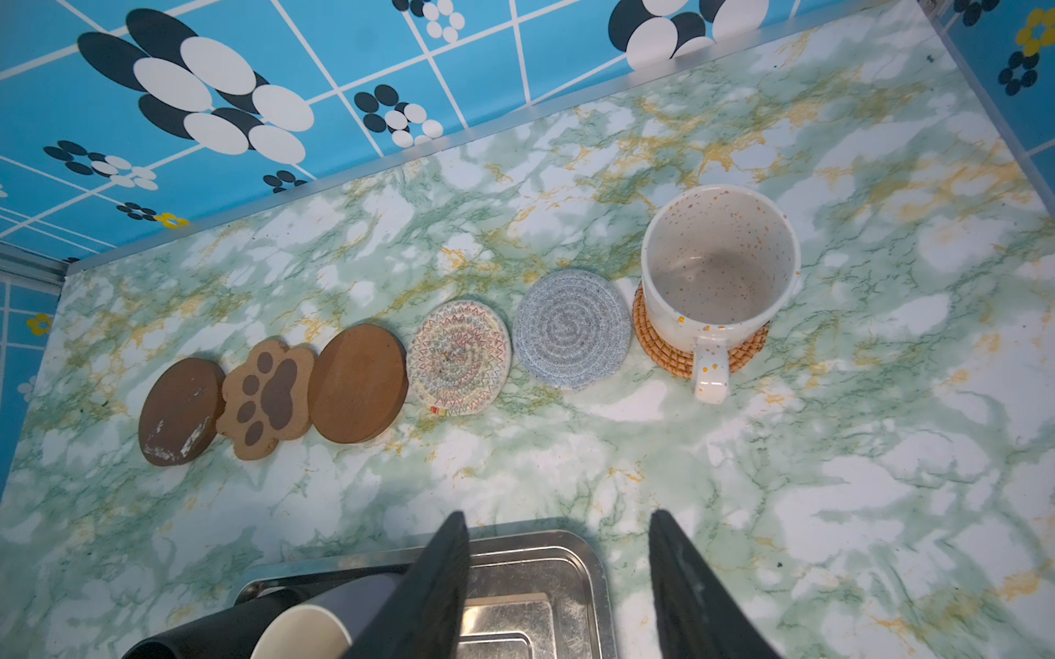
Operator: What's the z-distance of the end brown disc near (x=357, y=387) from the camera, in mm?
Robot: 359 mm.
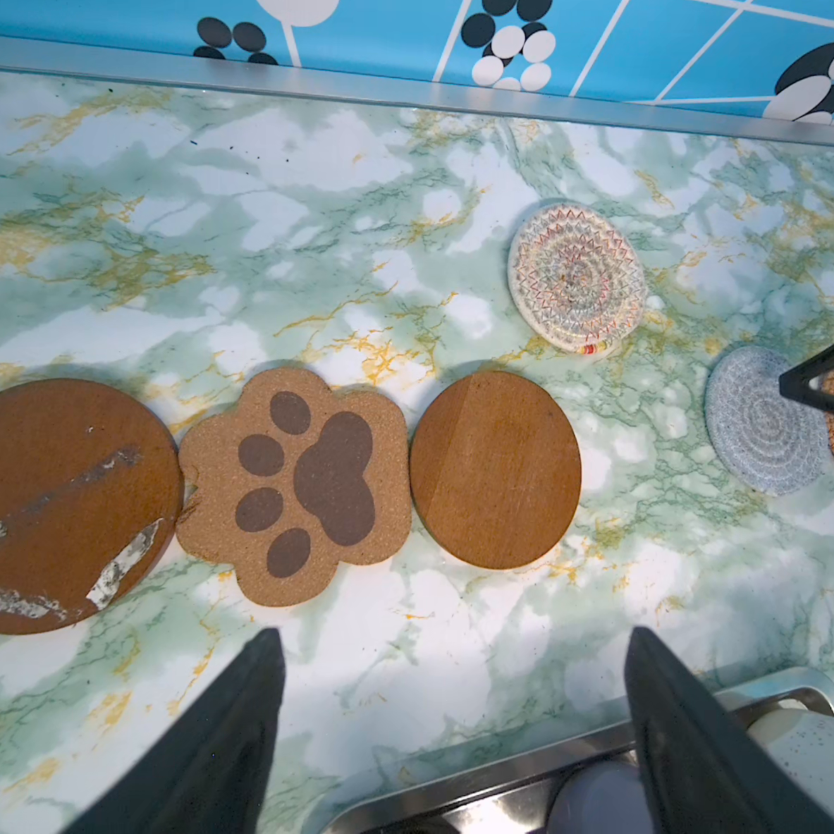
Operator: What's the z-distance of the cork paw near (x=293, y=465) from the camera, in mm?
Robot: 264 mm.
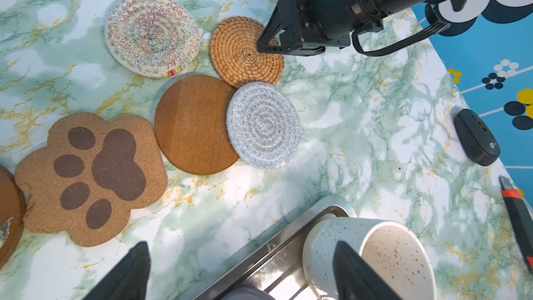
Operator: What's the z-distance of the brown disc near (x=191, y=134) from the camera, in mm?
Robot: 265 mm.
